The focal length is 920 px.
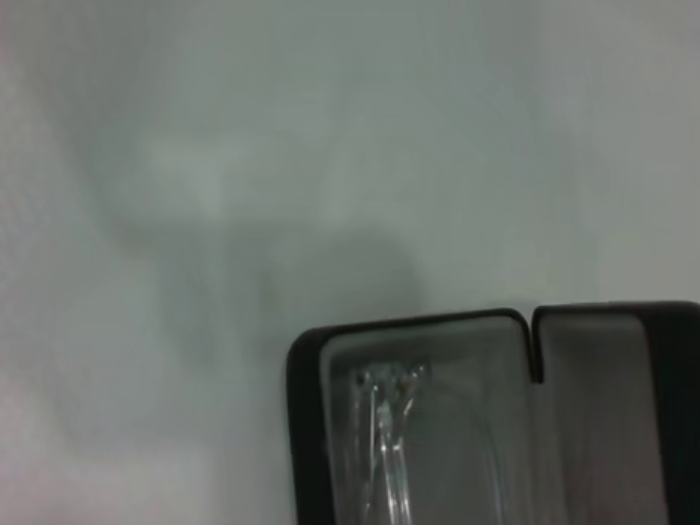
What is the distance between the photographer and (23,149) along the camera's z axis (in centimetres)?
16.8

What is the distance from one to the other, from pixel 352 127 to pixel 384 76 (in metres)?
0.02

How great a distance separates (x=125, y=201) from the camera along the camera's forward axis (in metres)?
0.18

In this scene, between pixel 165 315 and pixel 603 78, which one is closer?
pixel 165 315

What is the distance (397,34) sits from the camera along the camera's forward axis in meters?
0.22

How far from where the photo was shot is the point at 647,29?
0.28 metres

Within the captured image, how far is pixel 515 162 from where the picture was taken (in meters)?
0.24

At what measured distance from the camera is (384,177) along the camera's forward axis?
0.707 feet

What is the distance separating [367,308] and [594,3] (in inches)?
4.65

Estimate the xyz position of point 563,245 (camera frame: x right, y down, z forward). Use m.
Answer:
(0.057, -0.005, 0.249)

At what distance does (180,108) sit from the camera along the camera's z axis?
186 mm

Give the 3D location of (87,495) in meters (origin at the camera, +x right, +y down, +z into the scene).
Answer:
(-0.049, 0.043, 0.172)

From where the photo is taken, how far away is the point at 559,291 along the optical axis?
248 mm

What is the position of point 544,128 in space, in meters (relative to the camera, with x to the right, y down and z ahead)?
(0.052, -0.036, 0.248)

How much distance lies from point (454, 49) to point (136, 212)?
9.5cm

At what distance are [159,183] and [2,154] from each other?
3.0 centimetres

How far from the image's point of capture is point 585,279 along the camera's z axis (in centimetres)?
25.3

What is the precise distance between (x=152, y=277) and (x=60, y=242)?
1.9 centimetres

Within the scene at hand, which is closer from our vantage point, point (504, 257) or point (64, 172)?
point (64, 172)

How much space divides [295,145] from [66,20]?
0.179 ft

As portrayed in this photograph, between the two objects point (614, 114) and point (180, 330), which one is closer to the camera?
point (180, 330)
